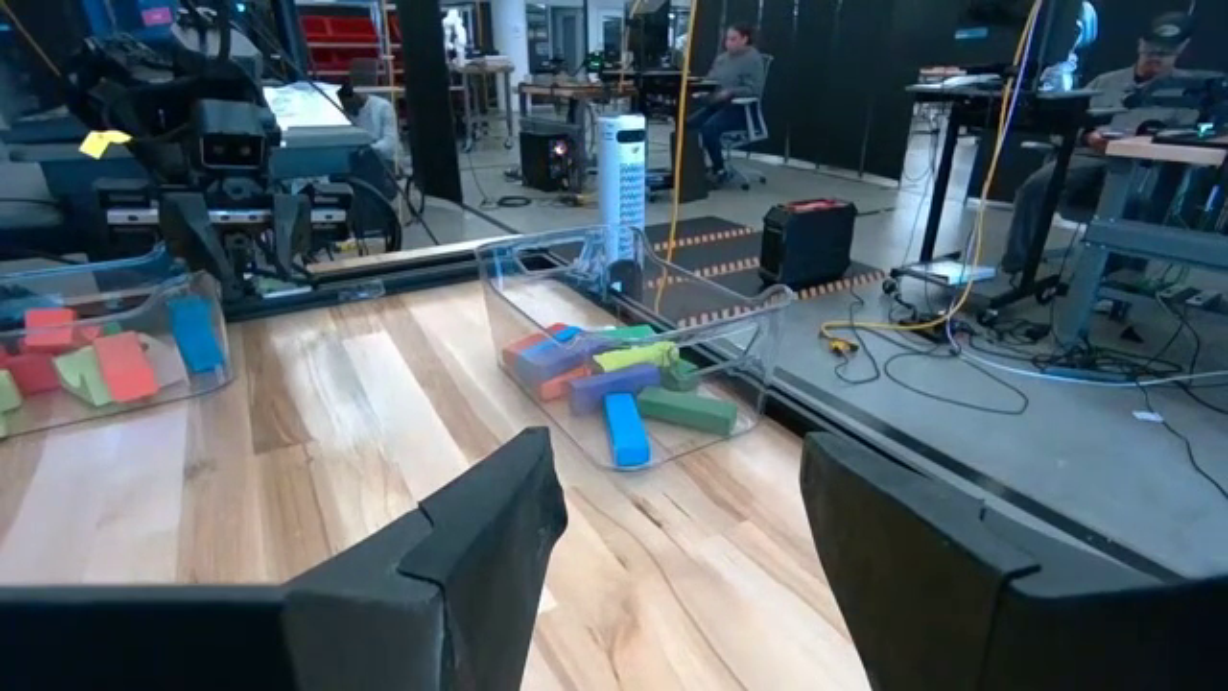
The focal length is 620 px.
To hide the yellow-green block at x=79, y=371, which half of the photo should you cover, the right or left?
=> left
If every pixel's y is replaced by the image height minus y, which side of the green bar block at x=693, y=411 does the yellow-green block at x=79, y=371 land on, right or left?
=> left
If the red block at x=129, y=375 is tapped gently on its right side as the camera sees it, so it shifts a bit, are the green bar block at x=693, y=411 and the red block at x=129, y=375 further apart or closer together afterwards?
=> further apart
